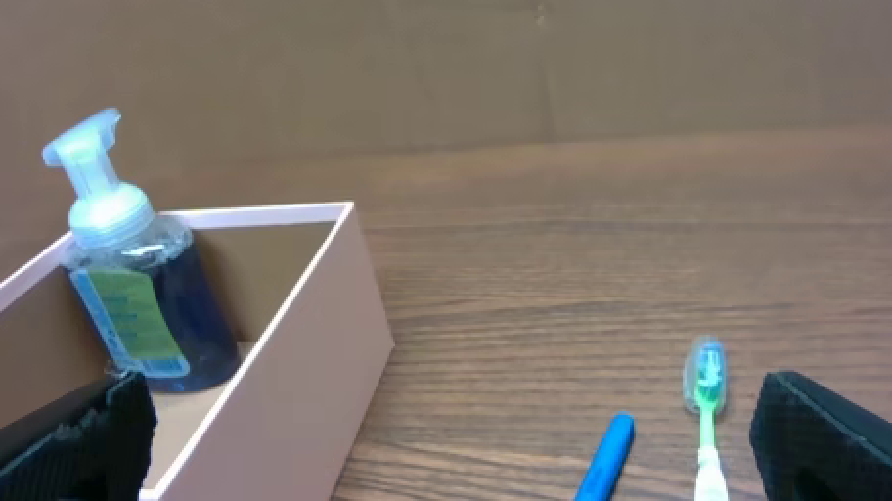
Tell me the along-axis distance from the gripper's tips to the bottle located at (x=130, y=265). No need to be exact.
0.23 meters
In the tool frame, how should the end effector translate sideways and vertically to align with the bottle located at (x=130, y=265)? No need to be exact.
left: 0.18 meters, then down: 0.12 meters
